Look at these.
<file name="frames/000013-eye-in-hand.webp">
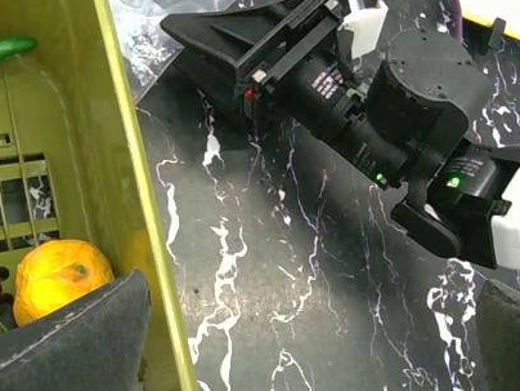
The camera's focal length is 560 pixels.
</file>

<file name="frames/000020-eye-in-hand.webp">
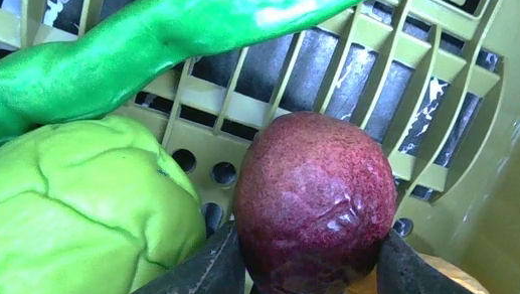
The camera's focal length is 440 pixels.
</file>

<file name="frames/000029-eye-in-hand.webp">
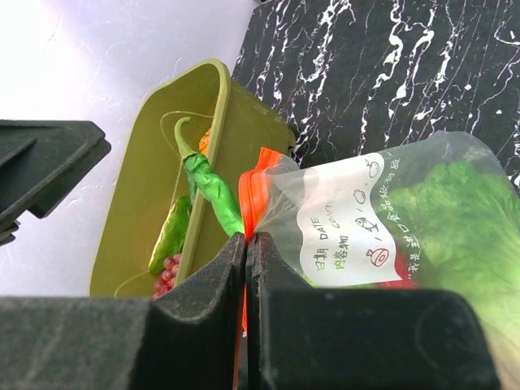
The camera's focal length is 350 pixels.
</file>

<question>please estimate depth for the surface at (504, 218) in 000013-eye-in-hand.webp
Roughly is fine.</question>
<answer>Around 0.34 m.</answer>
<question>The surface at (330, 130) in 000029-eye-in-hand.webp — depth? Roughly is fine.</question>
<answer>Around 0.51 m.</answer>
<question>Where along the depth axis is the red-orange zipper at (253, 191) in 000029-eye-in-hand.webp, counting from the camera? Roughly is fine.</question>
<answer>Around 0.14 m.</answer>
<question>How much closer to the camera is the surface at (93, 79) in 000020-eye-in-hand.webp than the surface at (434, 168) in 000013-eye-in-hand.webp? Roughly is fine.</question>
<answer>0.23 m.</answer>
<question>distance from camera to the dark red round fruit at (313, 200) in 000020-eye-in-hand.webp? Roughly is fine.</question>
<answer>Around 0.12 m.</answer>
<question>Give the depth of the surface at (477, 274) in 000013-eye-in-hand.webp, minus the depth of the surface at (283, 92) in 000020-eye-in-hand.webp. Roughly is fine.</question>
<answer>0.34 m.</answer>
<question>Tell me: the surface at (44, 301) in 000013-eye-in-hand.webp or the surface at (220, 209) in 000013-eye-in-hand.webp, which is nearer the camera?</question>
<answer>The surface at (44, 301) in 000013-eye-in-hand.webp.</answer>
